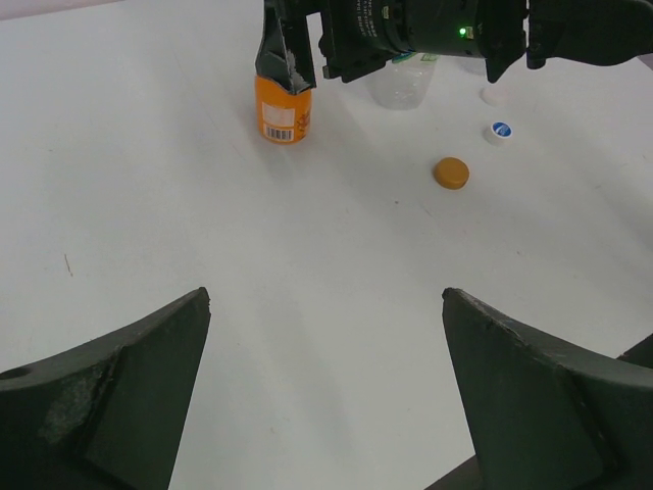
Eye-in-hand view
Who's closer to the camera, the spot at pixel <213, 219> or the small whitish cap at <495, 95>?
The spot at pixel <213, 219> sits closer.
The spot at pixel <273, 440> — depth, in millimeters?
328 millimeters.
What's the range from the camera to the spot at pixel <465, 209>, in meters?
Close to 0.457 meters.
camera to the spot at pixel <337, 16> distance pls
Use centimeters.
Looks like 27.2 centimeters.
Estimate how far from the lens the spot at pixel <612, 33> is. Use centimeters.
I'd estimate 18.9 centimeters.
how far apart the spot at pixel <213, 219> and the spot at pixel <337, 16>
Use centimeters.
The distance is about 23.1 centimeters.
